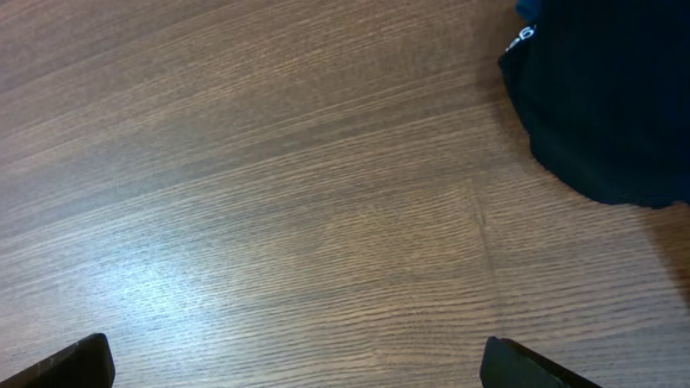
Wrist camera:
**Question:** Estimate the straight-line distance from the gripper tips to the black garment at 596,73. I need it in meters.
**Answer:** 0.215 meters from the fingertips.

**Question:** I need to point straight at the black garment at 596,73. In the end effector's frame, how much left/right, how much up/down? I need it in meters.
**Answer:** You'd move 0.152 meters right and 0.055 meters up.

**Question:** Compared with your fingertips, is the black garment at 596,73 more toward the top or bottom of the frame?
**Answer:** The black garment at 596,73 is nearer the top of the frame than the fingertips.

